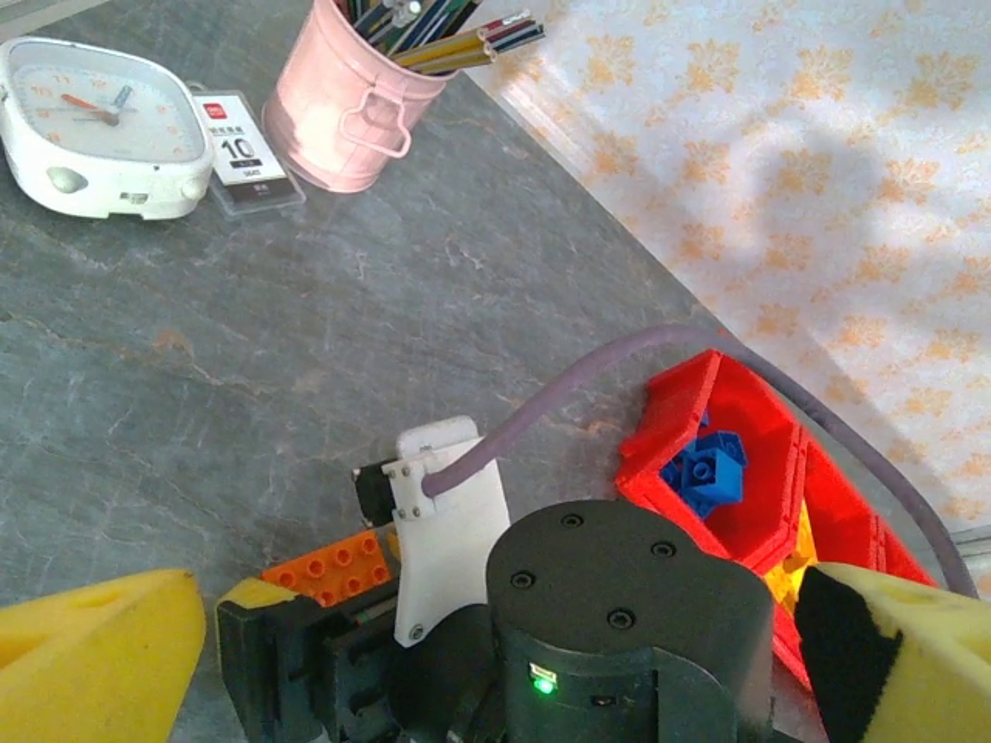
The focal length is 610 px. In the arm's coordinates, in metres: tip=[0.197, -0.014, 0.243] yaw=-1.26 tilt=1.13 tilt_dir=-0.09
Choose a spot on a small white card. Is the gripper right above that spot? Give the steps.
Small white card: at (245, 150)
Where the gripper would land: (155, 682)
Error right in the picture ≈ -0.025 m, after correcting for the viewing angle (in raw pixels, the point is right of the landing spot)
Error up in the picture ≈ 0.303 m
Picture right, in the arm's axes = (cos(yaw), sin(yaw)) = (cos(-1.26), sin(-1.26)) = (0.306, -0.952)
Picture up, in the arm's axes = (-sin(yaw), cos(yaw)) = (0.952, 0.306)
Move = error right × picture right + error up × picture up = -0.025 × (0.306, -0.952) + 0.303 × (0.952, 0.306) = (0.281, 0.117) m
Target = tip + move = (0.197, -0.014) + (0.281, 0.117) = (0.478, 0.103) m
Distance to move = √(0.281² + 0.117²) = 0.304 m
Lined up (within 0.02 m)? 0.304 ≥ 0.02, so no
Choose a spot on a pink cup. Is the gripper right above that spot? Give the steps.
Pink cup: at (344, 109)
Where the gripper would land: (155, 682)
Error right in the picture ≈ 0.014 m
Error up in the picture ≈ 0.313 m
Picture right, in the arm's axes = (cos(yaw), sin(yaw)) = (cos(-1.26), sin(-1.26)) = (0.306, -0.952)
Picture up, in the arm's axes = (-sin(yaw), cos(yaw)) = (0.952, 0.306)
Move = error right × picture right + error up × picture up = 0.014 × (0.306, -0.952) + 0.313 × (0.952, 0.306) = (0.302, 0.082) m
Target = tip + move = (0.197, -0.014) + (0.302, 0.082) = (0.499, 0.068) m
Distance to move = √(0.302² + 0.082²) = 0.313 m
Lined up (within 0.02 m)? 0.313 ≥ 0.02, so no
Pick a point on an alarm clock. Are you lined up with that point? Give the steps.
Alarm clock: at (98, 126)
Where the gripper would land: (155, 682)
Error right in the picture ≈ -0.098 m
Error up in the picture ≈ 0.249 m
Picture right, in the arm's axes = (cos(yaw), sin(yaw)) = (cos(-1.26), sin(-1.26)) = (0.306, -0.952)
Picture up, in the arm's axes = (-sin(yaw), cos(yaw)) = (0.952, 0.306)
Move = error right × picture right + error up × picture up = -0.098 × (0.306, -0.952) + 0.249 × (0.952, 0.306) = (0.207, 0.169) m
Target = tip + move = (0.197, -0.014) + (0.207, 0.169) = (0.404, 0.155) m
Distance to move = √(0.207² + 0.169²) = 0.267 m
Lined up (within 0.02 m)? 0.267 ≥ 0.02, so no
